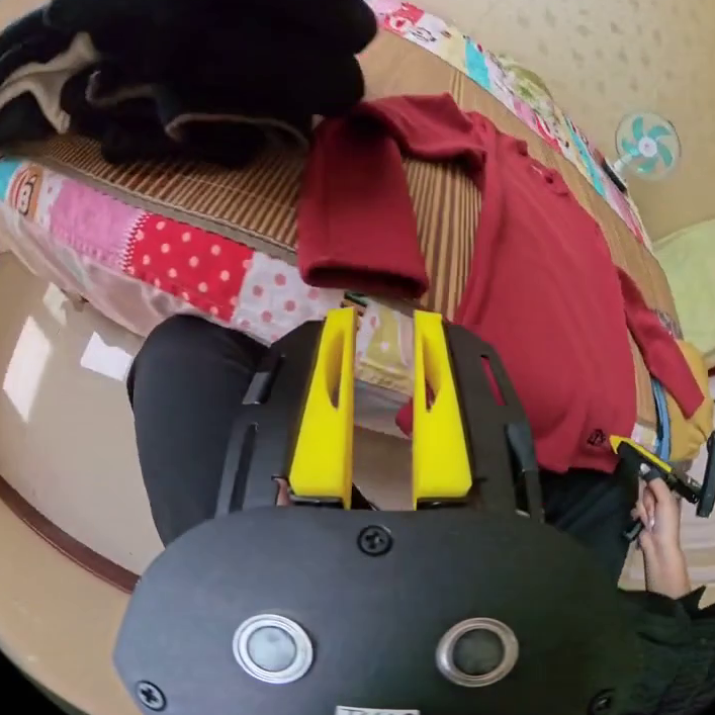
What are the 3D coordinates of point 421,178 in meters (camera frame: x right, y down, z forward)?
(0.081, -0.234, 0.321)

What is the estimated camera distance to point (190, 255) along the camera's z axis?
209 millimetres

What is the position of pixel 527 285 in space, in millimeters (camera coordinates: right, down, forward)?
(226, -91, 328)

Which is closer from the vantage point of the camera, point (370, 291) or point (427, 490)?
point (427, 490)

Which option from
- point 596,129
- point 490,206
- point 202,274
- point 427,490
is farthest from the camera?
point 596,129

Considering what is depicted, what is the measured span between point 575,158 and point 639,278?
1.814ft

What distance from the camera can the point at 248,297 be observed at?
22.9 cm

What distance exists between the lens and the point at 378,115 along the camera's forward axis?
0.266 m

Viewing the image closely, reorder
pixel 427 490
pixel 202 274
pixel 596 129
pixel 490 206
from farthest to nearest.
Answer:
pixel 596 129
pixel 490 206
pixel 202 274
pixel 427 490

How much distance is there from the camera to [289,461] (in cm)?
7.2

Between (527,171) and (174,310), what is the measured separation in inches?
25.39

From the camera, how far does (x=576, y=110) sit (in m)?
0.875

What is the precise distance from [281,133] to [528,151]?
2.304ft

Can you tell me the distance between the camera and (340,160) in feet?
0.808

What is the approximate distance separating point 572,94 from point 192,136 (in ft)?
6.177

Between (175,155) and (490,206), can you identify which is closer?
(175,155)

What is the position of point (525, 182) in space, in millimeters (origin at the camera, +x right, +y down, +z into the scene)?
(316, -325, 411)

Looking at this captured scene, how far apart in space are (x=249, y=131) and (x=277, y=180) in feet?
0.187

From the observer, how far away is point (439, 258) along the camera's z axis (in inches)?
11.59

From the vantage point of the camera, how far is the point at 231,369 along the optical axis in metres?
0.229

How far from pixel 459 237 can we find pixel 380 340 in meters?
0.180

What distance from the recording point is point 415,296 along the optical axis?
0.817 feet

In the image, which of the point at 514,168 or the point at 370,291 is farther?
the point at 514,168
